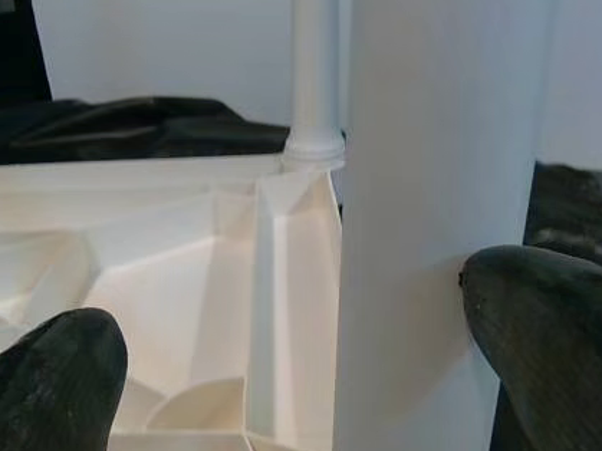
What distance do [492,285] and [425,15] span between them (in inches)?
1.72

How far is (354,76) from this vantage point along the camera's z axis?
0.107 metres

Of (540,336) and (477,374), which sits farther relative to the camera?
(477,374)

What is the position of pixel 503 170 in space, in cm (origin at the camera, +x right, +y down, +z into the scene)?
(3.5, -1.0, 10.5)

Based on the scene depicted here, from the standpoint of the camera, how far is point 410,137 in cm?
10.0

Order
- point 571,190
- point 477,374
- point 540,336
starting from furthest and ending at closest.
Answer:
point 571,190, point 477,374, point 540,336

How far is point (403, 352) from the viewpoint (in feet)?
0.364

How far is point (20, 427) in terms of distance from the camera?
62mm

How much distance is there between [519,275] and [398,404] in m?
0.040

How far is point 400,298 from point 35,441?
0.221ft

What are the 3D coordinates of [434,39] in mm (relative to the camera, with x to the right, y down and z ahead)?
(21, -30, 96)

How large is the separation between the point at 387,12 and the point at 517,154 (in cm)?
3.4

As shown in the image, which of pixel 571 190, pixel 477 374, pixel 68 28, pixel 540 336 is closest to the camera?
pixel 540 336

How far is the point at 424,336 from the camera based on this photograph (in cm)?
10.9

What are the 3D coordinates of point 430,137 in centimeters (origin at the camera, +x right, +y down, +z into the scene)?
(2.1, -1.5, 10.0)

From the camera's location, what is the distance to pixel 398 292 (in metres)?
0.108

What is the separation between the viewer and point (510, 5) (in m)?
0.094

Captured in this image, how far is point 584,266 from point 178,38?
0.805 meters

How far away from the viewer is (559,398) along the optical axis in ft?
0.239

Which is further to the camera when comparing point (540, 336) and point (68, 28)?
point (68, 28)

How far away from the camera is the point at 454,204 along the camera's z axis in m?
0.103

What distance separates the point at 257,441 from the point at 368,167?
0.335ft

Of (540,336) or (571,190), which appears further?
(571,190)
